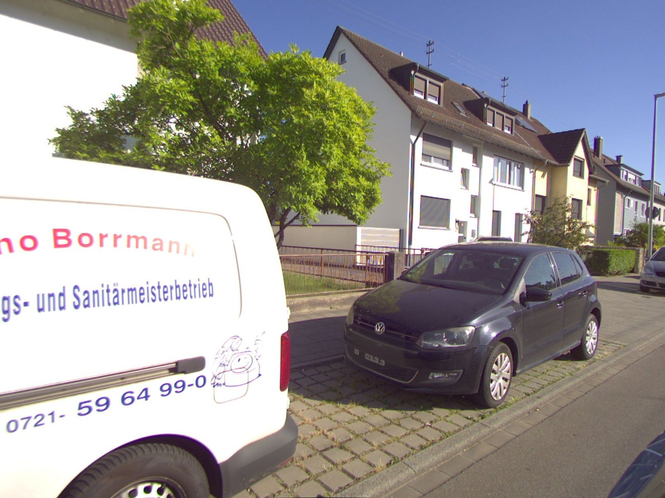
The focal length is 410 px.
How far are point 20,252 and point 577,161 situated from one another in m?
31.7

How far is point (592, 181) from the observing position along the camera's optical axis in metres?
32.1

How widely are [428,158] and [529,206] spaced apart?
9912 mm

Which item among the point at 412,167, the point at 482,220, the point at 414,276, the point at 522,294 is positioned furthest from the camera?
the point at 482,220

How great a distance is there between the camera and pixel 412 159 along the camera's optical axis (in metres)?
17.8

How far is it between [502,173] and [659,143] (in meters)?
8.10

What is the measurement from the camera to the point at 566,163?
26786 millimetres

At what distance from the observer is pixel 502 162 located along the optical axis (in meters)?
23.0

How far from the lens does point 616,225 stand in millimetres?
37354

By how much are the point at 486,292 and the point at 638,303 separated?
815 cm

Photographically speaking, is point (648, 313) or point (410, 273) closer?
point (410, 273)

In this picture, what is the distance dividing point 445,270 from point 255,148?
4188 mm

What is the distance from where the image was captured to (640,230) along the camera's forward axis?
26.7m

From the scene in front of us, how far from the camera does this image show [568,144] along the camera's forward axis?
27.2m

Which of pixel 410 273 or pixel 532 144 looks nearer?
pixel 410 273

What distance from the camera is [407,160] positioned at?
17.9 metres

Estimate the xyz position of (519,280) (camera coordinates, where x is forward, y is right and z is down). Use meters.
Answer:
(4.18, 1.88, 0.30)

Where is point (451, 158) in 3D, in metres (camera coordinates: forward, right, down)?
(19.87, 5.74, -4.21)

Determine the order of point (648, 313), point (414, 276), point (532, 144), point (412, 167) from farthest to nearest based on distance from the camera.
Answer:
1. point (532, 144)
2. point (412, 167)
3. point (648, 313)
4. point (414, 276)

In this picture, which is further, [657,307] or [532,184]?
[532,184]

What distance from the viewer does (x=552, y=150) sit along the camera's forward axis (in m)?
27.5

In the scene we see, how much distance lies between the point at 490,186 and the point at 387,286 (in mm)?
19536

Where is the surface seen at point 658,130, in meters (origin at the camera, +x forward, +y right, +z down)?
(20.54, 16.08, -5.66)
